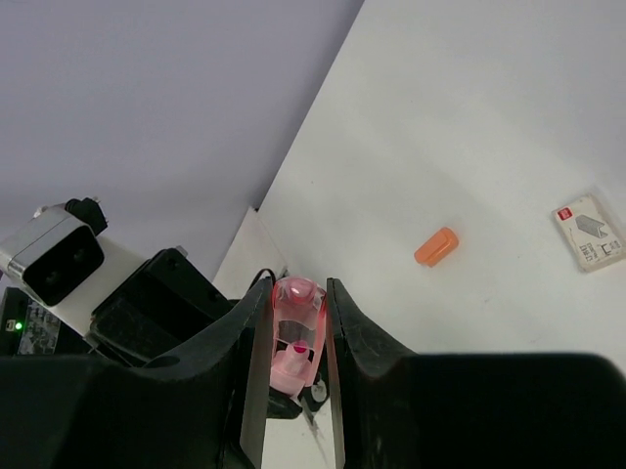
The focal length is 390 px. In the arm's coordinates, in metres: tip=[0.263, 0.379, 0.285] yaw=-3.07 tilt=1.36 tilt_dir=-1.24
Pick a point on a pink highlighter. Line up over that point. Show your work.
Pink highlighter: at (298, 300)
Spot straight below the gripper: (301, 287)
Offset right in the image ≈ -0.003 m
Offset up in the image ≈ -0.005 m
Image right, in the arm's axes = (cos(yaw), sin(yaw)) = (cos(-3.07), sin(-3.07)) = (-0.997, -0.072)
Image up, in the arm's axes = (-sin(yaw), cos(yaw)) = (0.072, -0.997)
Move = offset right · image right + offset up · image up = -0.003 · (-0.997, -0.072) + (-0.005) · (0.072, -0.997) = (0.003, 0.005) m
Goal = tip + move = (0.263, 0.379) + (0.003, 0.005) = (0.266, 0.384) m
Length of the move = √(0.003² + 0.005²) = 0.006 m
Lined up to begin with (within 0.02 m)? 0.006 < 0.02, so yes
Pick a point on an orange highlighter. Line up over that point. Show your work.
Orange highlighter: at (444, 241)
Spot straight below the gripper: (301, 287)
Offset right in the image ≈ -0.077 m (as if seen from straight overhead; perspective puts the point's pixel right of the landing spot)
Offset up in the image ≈ 0.096 m
Image right, in the arm's axes = (cos(yaw), sin(yaw)) = (cos(-3.07), sin(-3.07)) = (-0.997, -0.072)
Image up, in the arm's axes = (-sin(yaw), cos(yaw)) = (0.072, -0.997)
Move = offset right · image right + offset up · image up = -0.077 · (-0.997, -0.072) + 0.096 · (0.072, -0.997) = (0.084, -0.090) m
Goal = tip + move = (0.263, 0.379) + (0.084, -0.090) = (0.347, 0.289) m
Length of the move = √(0.084² + (-0.090)²) = 0.123 m
Lined up to begin with (within 0.02 m)? 0.123 ≥ 0.02, so no
